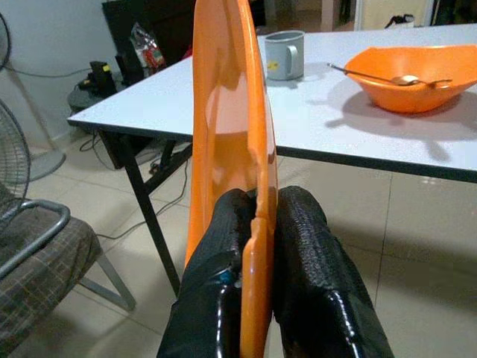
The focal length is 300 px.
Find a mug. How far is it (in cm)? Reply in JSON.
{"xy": [284, 45], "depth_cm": 55.4}
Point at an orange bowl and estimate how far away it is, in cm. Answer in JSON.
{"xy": [436, 63], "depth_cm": 45.2}
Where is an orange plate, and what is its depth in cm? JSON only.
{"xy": [231, 78], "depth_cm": 14.7}
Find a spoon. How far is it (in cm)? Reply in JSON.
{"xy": [410, 78], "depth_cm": 45.8}
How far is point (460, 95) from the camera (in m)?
0.433
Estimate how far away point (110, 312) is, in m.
0.964
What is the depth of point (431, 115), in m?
0.402
